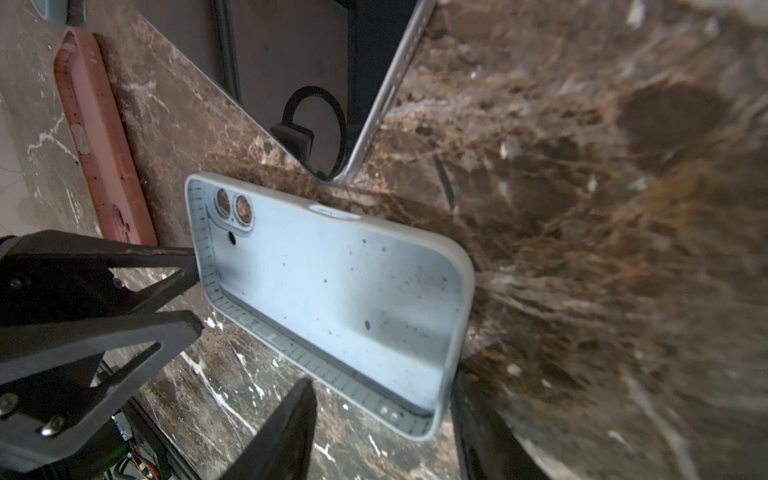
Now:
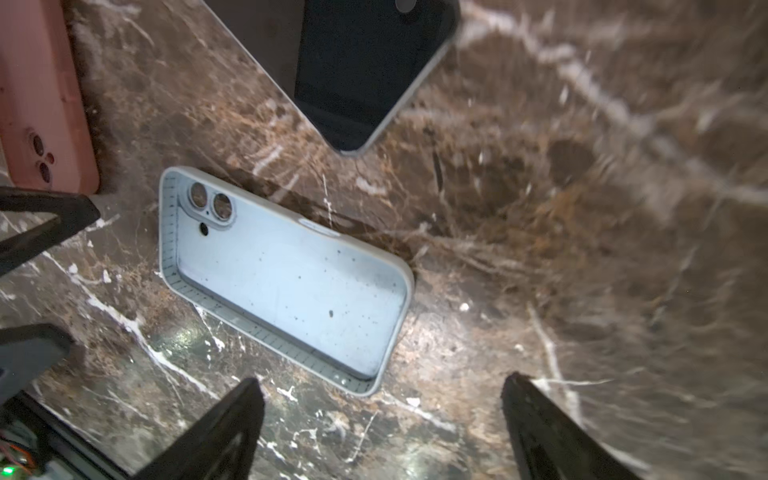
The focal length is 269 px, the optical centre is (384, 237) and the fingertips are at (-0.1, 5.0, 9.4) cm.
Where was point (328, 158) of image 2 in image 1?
[318, 188]
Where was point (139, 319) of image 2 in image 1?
[201, 362]
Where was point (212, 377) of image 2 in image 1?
[259, 423]
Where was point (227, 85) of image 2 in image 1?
[222, 132]
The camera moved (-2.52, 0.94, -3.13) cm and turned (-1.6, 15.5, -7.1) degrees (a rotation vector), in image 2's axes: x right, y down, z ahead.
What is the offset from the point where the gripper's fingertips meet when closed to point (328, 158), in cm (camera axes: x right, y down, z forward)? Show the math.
In image 1: (318, 188)
Lens distortion: small
Without the rotation = (318, 188) rotated by (1.6, -15.5, 7.1) degrees = (241, 161)
Disparity in x = 241 - 328 = -87 px
Pixels from centre = 241 - 384 = -143 px
Depth = (focal length · move right - pixels from centre · move ahead) / disparity = (269 · (-2.52) - (-143) · (-3.13)) / (-87) = (-677.88 - 447.59) / (-87) = -1125.47 / (-87) = 12.9 cm
Right of the camera ≈ -2.7 cm
Down from the camera ≈ -3.6 cm
From the fingertips = (right, down, depth) - fingertips = (-2.7, -3.6, 12.9) - (-0.1, 5.0, 9.4) = (-2.6, -8.6, 3.5) cm
Would closing now pinch that exact spot? no
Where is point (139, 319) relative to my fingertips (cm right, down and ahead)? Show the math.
In image 1: (201, 362)
Lens distortion: small
Without the rotation = (201, 362) rotated by (1.6, -15.5, 7.1) degrees = (51, 352)
Disparity in x = 51 - 139 = -88 px
Pixels from centre = 51 - 384 = -333 px
Depth = (focal length · move right - pixels from centre · move ahead) / disparity = (269 · (-2.52) - (-333) · (-3.13)) / (-88) = (-677.88 - 1042.29) / (-88) = -1720.17 / (-88) = 19.5 cm
Right of the camera ≈ -17.9 cm
Down from the camera ≈ 5.5 cm
From the fingertips = (right, down, depth) - fingertips = (-17.9, 5.5, 19.5) - (-0.1, 5.0, 9.4) = (-17.8, 0.5, 10.1) cm
Would closing now pinch that exact spot? no
